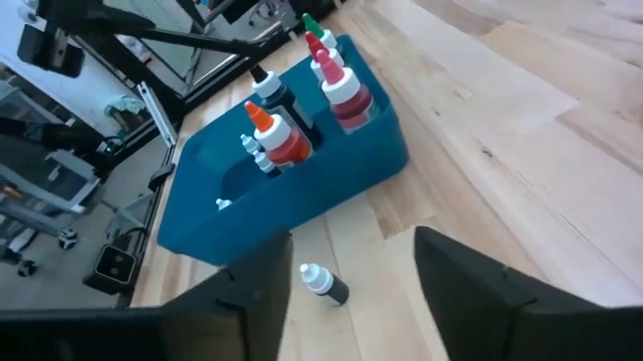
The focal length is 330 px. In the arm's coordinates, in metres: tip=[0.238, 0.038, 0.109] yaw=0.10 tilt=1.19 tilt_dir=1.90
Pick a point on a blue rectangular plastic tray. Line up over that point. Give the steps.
Blue rectangular plastic tray: at (358, 158)
Spot straight below the gripper: (447, 348)
Offset right in the picture ≈ -0.026 m
Offset up in the picture ≈ 0.134 m
Picture right, in the arm's axes = (cos(yaw), sin(yaw)) = (cos(0.10), sin(0.10)) = (0.995, 0.100)
Picture up, in the arm's axes = (-sin(yaw), cos(yaw)) = (-0.100, 0.995)
Move = offset right × picture right + offset up × picture up = -0.026 × (0.995, 0.100) + 0.134 × (-0.100, 0.995) = (-0.039, 0.131) m
Goal = tip + move = (0.238, 0.038) + (-0.039, 0.131) = (0.199, 0.169) m
Length of the move = √((-0.039)² + 0.131²) = 0.137 m
Already lined up (within 0.02 m)? 0.137 ≥ 0.02, so no
